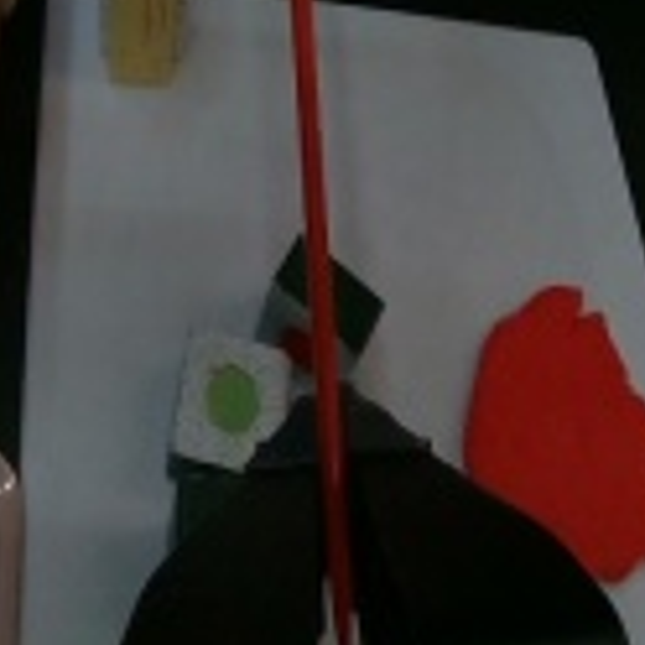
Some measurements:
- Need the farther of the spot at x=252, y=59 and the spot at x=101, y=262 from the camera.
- The spot at x=252, y=59
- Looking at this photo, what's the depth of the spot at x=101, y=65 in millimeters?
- Approximately 344 millimetres
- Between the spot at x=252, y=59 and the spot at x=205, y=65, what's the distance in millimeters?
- Approximately 22 millimetres
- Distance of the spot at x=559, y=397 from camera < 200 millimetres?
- Nope
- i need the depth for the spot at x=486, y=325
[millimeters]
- Approximately 348 millimetres
